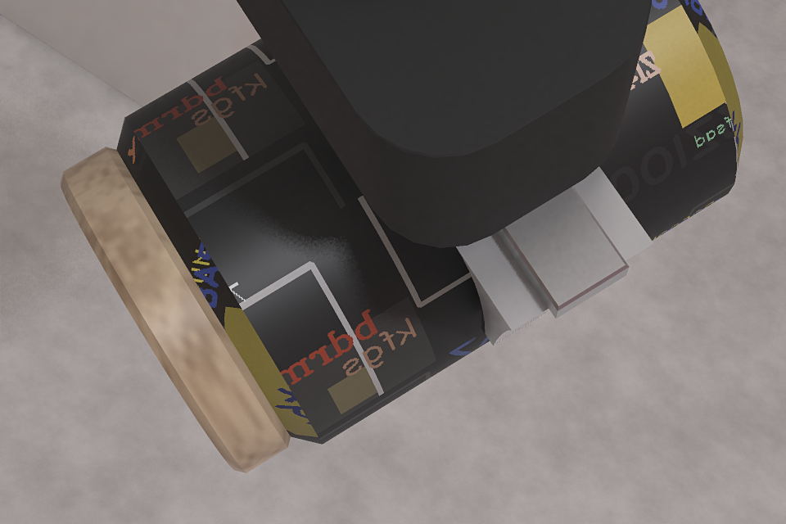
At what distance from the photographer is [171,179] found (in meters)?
0.31

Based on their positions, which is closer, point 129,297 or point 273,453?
point 129,297

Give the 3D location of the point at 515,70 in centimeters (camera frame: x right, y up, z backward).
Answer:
(1.7, 2.6, -20.6)

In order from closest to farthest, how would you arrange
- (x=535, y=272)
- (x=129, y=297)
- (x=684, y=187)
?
1. (x=535, y=272)
2. (x=129, y=297)
3. (x=684, y=187)

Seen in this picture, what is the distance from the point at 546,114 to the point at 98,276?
5.054 feet

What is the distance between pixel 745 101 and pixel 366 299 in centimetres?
193.1

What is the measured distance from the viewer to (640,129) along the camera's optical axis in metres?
0.32

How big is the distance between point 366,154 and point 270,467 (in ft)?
4.59

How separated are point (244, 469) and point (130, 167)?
0.07 meters

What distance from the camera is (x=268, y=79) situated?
0.32 m

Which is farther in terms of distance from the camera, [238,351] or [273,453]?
[273,453]

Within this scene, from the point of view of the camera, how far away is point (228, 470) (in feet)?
5.18

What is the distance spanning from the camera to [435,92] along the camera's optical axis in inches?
8.11

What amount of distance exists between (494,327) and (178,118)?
3.21 inches

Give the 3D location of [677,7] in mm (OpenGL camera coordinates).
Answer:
(60, 54, -317)

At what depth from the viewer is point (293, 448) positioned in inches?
63.59

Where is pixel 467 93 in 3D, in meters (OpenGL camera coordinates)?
(0.010, 0.023, -0.206)

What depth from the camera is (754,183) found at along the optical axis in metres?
2.05

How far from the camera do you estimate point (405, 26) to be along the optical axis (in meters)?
0.21

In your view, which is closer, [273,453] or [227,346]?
[227,346]

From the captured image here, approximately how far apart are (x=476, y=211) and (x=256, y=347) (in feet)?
0.31

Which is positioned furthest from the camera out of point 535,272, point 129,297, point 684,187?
point 684,187

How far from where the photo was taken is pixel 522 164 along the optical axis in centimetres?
21.9
